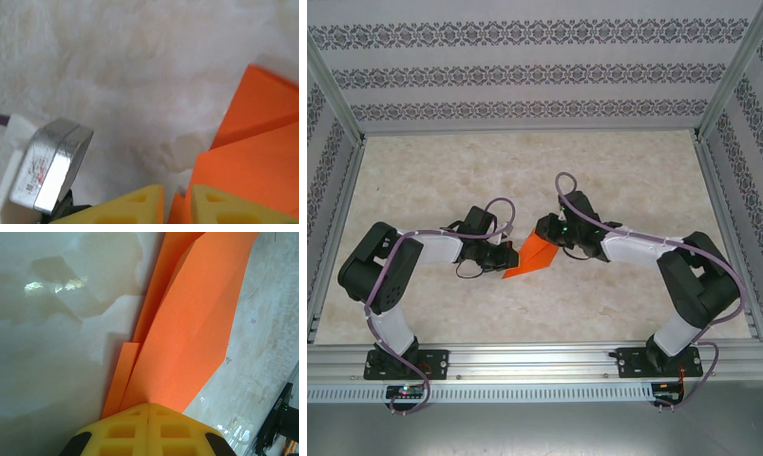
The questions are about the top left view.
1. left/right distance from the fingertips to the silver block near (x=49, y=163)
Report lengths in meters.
Close to 0.062m to the left.
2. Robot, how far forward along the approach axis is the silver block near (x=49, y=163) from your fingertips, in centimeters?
I'd say 3.5cm.
